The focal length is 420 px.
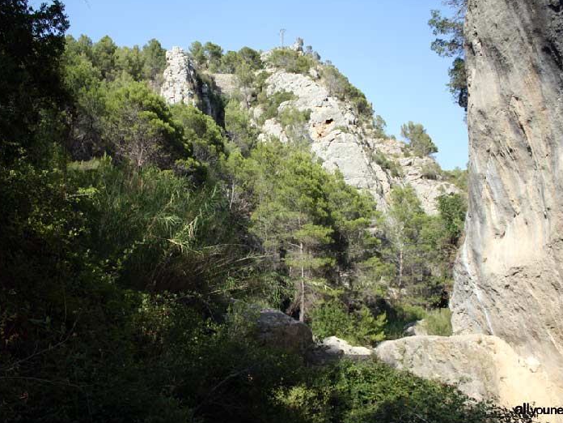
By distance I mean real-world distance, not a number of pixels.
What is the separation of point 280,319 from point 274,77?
147 feet

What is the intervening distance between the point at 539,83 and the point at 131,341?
6.45 m

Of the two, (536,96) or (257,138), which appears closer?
(536,96)

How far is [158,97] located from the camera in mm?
17713

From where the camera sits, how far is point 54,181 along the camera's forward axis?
4.66 m

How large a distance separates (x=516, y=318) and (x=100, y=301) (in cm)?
643

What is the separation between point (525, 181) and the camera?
677 centimetres

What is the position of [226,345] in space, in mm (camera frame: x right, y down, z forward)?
(-674, 1651, 5146)

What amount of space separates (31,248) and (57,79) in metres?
1.94

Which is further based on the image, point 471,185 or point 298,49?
point 298,49

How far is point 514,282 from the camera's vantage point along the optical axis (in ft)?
22.8

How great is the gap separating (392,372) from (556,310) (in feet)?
8.91

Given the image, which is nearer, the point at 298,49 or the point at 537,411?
the point at 537,411

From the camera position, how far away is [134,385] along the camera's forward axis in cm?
343

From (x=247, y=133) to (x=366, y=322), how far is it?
2133 cm

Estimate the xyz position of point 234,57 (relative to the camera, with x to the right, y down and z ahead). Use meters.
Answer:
(-6.29, -20.72, 56.38)

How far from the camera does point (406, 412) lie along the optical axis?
201 inches

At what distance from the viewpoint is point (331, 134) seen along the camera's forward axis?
120 ft

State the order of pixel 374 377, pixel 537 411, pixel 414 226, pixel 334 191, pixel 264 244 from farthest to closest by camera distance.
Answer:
pixel 414 226 → pixel 334 191 → pixel 264 244 → pixel 374 377 → pixel 537 411

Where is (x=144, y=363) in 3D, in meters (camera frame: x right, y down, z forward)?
(-1.44, 1.60, 4.39)

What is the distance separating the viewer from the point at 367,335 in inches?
684

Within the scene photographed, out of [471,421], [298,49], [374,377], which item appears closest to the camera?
[471,421]

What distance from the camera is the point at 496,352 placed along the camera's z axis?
23.9ft
